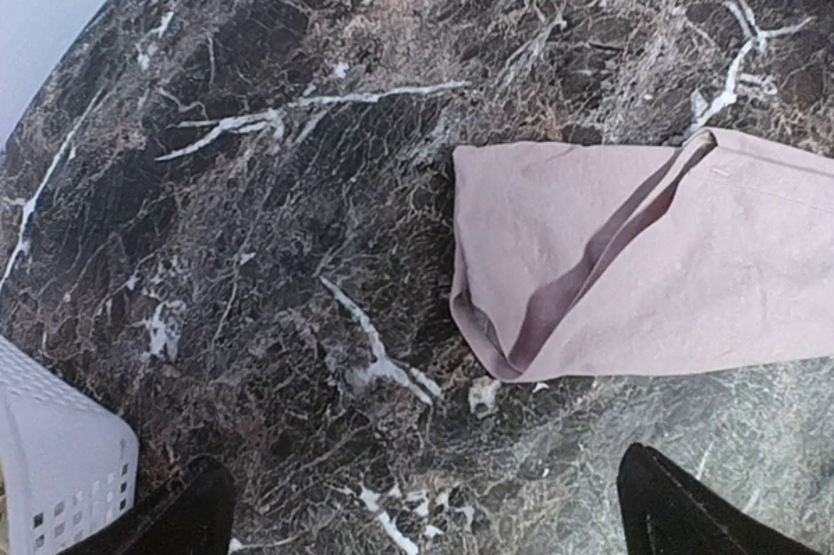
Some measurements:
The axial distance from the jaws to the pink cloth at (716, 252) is 9 cm.
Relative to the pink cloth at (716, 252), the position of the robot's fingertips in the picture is lower.
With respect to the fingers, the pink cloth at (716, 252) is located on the right.
